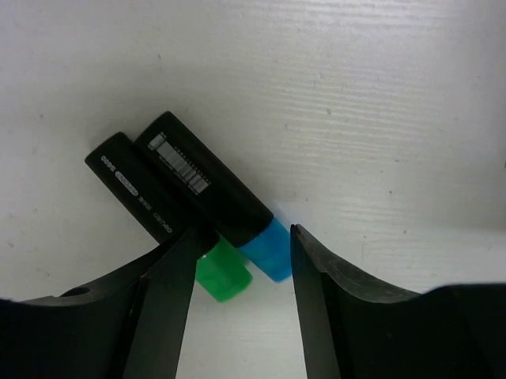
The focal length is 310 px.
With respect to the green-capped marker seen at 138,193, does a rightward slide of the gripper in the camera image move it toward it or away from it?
away from it
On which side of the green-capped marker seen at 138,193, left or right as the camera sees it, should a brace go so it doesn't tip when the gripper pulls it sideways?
right
